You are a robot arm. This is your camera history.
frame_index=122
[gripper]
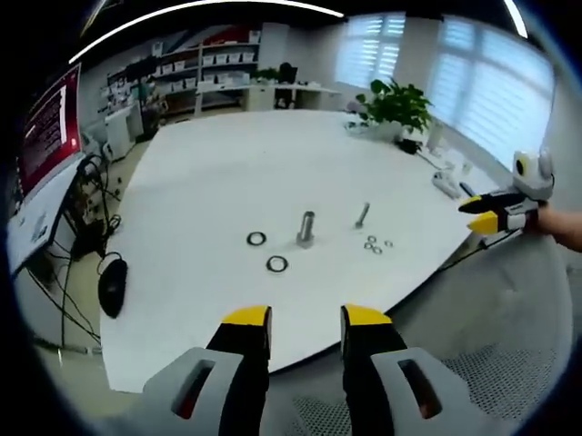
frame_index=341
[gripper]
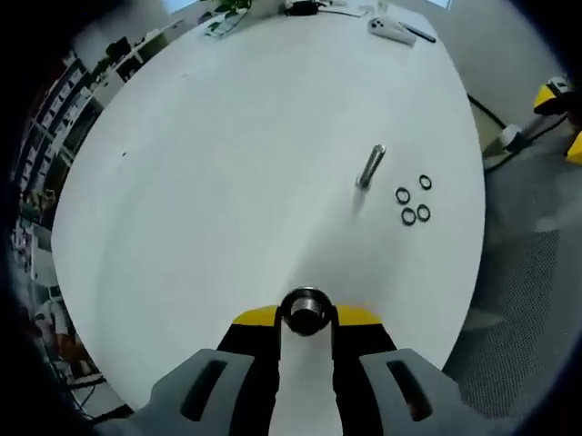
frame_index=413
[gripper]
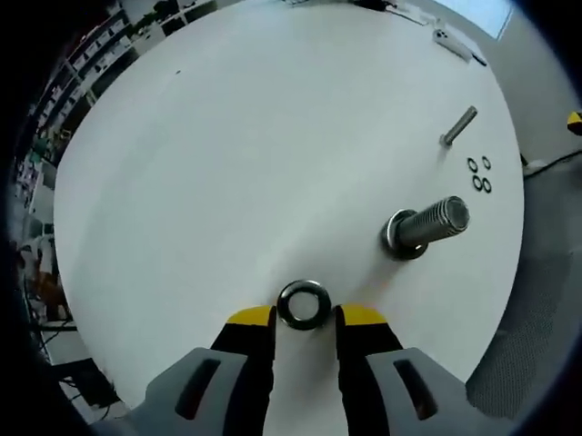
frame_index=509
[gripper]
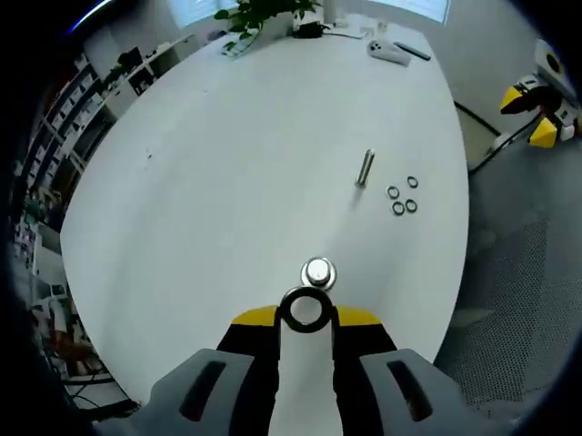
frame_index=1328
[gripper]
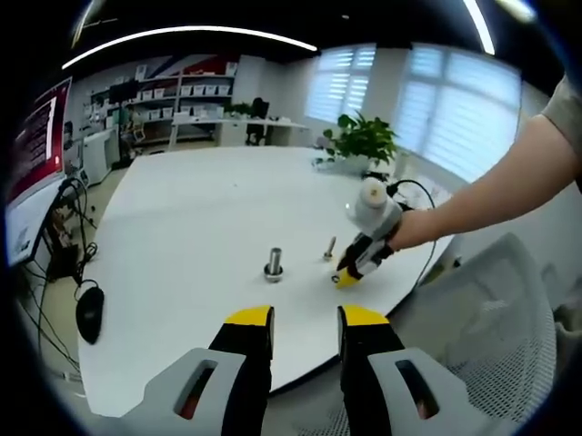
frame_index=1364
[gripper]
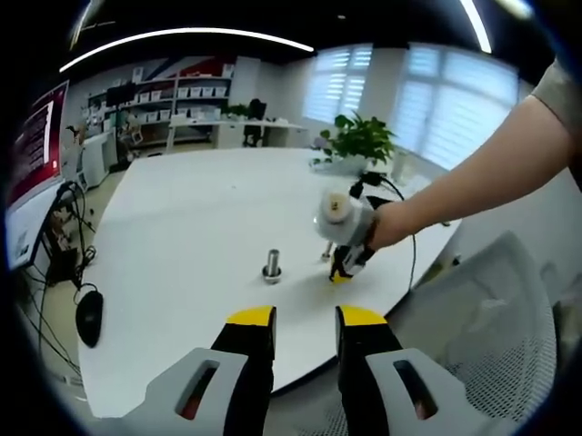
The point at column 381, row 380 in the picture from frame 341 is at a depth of 4.2 centimetres.
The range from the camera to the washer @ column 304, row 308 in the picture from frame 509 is 19.6 centimetres.
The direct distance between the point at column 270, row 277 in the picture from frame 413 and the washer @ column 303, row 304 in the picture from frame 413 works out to 3.1 centimetres.
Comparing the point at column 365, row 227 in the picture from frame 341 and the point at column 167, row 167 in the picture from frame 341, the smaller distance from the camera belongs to the point at column 365, row 227 in the picture from frame 341.
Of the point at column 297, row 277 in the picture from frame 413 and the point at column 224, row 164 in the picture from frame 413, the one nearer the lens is the point at column 297, row 277 in the picture from frame 413.
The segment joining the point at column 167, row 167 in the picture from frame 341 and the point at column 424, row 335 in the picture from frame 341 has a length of 38.0 centimetres.
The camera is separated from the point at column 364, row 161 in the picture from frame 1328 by 102.0 centimetres.
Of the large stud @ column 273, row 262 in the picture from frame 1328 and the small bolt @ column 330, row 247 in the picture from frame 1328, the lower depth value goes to the large stud.
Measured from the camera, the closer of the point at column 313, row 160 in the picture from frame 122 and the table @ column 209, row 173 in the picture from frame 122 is the table @ column 209, row 173 in the picture from frame 122.
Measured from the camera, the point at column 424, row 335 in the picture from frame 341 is 14.8 centimetres away.
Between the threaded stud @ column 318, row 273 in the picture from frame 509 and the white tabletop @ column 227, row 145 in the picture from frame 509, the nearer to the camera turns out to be the threaded stud.
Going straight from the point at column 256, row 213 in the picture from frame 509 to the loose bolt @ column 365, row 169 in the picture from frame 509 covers 14.4 centimetres.
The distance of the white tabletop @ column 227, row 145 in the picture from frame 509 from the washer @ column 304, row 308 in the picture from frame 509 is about 27.1 centimetres.
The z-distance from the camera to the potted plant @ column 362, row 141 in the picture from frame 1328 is 90.6 centimetres.
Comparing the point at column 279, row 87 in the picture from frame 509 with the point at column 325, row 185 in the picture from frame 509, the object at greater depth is the point at column 279, row 87 in the picture from frame 509.
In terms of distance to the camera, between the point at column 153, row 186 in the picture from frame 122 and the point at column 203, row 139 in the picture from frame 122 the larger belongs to the point at column 203, row 139 in the picture from frame 122.
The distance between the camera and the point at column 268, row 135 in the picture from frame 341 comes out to 21.4 centimetres.
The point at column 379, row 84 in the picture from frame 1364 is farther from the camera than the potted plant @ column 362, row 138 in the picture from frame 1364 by 139.6 centimetres.
